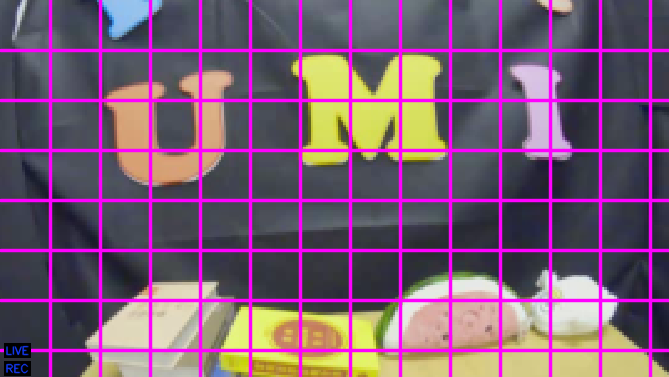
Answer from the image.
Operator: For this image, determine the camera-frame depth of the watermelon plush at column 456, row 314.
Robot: 63.2 cm
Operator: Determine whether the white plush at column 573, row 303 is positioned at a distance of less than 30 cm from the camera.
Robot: Nope
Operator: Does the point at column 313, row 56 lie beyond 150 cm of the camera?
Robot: Nope
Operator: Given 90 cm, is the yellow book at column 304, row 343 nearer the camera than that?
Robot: Yep
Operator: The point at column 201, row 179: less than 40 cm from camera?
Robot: Nope
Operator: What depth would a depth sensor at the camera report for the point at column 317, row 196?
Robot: 94.3 cm
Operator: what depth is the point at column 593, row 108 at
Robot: 93.7 cm
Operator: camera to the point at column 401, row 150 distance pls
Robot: 94.5 cm
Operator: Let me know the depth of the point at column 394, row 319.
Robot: 65.1 cm
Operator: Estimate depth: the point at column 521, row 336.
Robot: 64.6 cm
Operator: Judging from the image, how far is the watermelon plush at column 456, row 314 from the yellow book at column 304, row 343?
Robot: 28.3 cm
